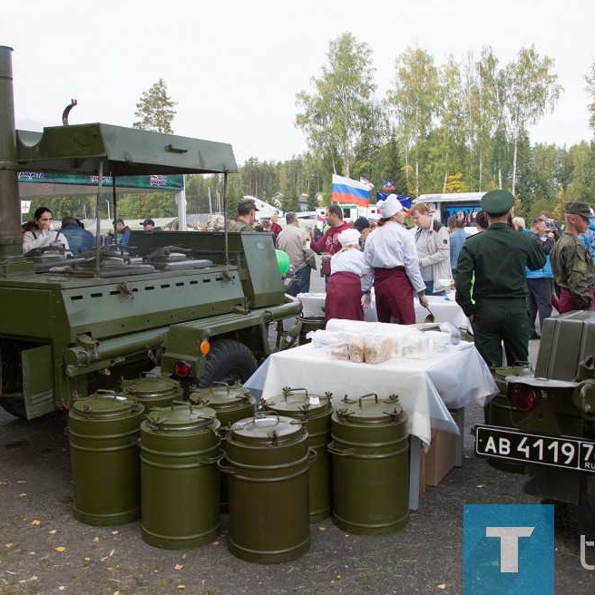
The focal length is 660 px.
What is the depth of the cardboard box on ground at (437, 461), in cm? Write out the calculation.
Edge pixels: (440, 430), (436, 486)
Actual size ≈ 37.8 cm
Size in pixels = √((440 − 436)² + (486 − 430)²) = 56 px
Distance = focal length × actual size / size in pixels = 660 × 37.8 / 56 = 445.5 cm
